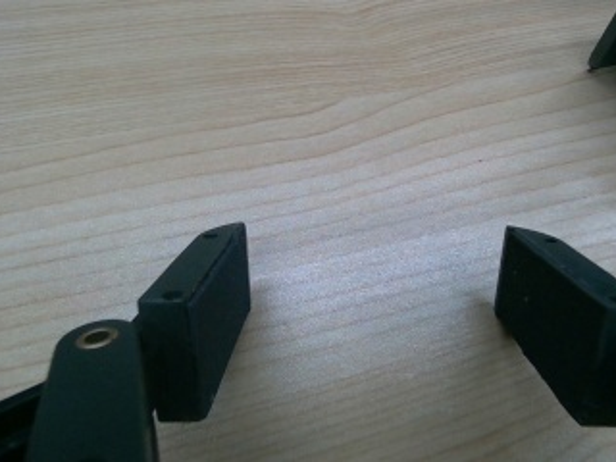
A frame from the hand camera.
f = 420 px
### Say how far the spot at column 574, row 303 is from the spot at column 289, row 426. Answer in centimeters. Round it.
7

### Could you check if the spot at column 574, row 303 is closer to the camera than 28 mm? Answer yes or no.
No.

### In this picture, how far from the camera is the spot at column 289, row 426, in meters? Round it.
0.10

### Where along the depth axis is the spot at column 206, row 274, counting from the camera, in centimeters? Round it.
7

